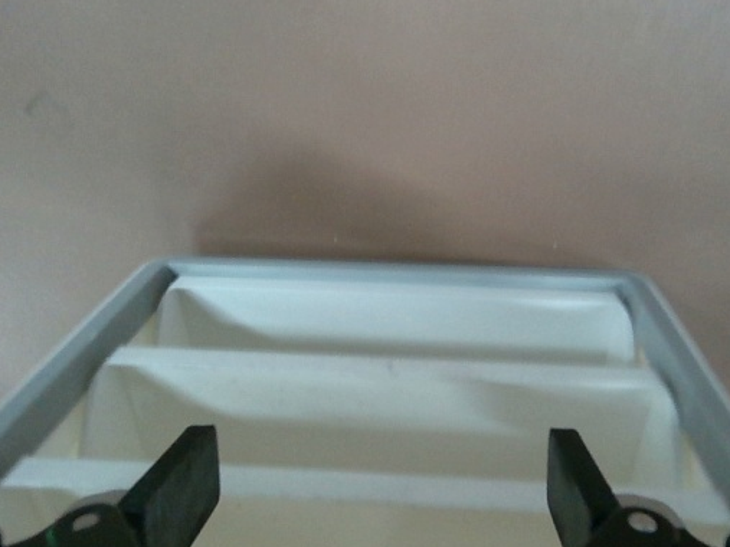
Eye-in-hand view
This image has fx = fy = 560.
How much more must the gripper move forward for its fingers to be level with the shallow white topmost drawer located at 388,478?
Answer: 0.026 m forward.
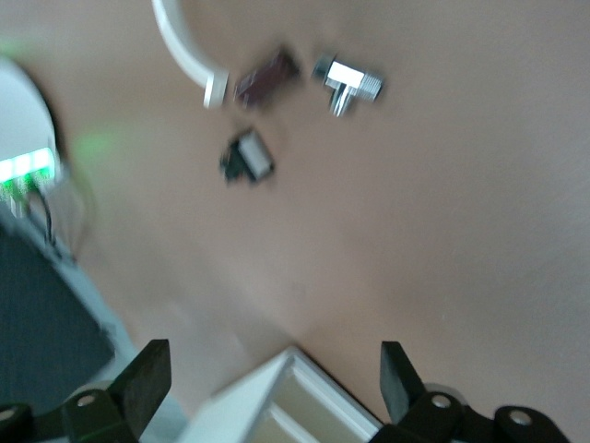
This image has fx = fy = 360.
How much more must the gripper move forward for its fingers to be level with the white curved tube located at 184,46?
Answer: 0.205 m forward.
